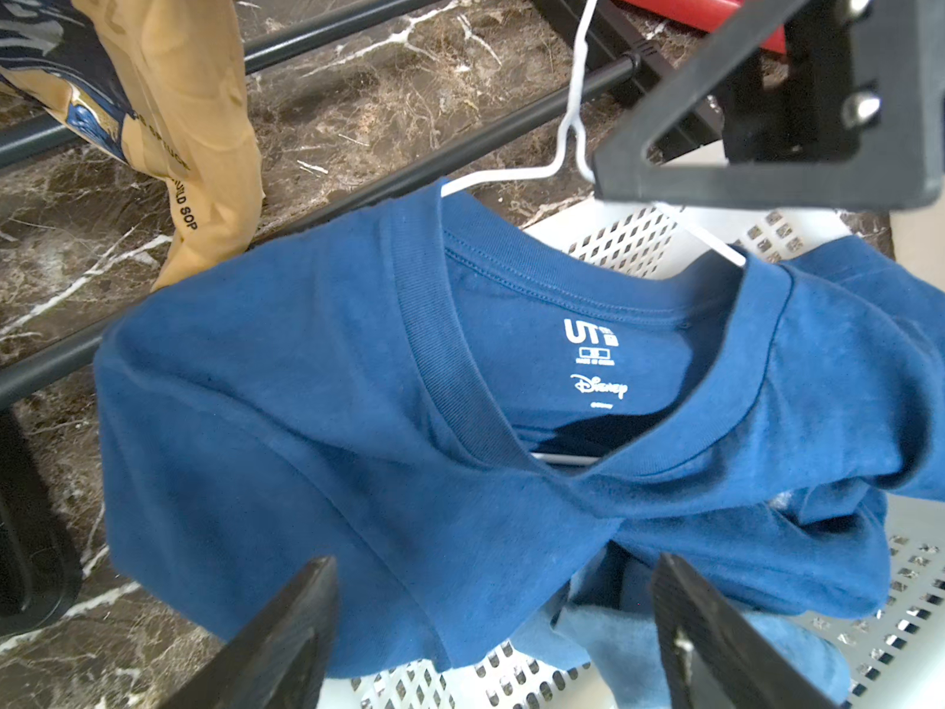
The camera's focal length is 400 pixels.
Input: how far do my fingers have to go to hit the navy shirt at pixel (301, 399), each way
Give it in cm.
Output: 7.2 to the left, 0.7 up and 6.2 forward
